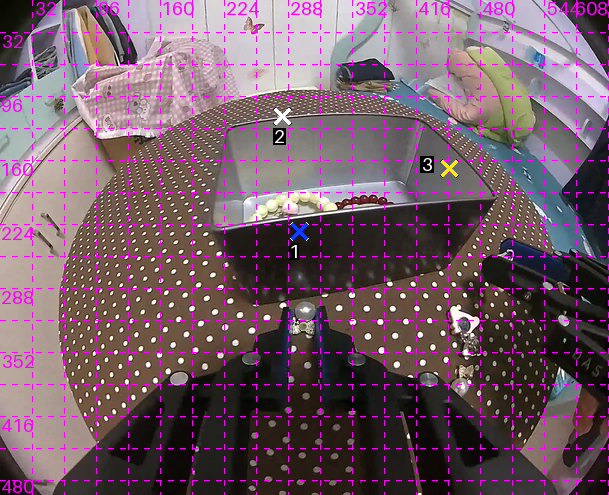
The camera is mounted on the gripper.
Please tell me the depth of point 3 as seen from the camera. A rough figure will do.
13 cm
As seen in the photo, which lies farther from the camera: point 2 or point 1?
point 2
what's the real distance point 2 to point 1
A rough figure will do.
28 cm
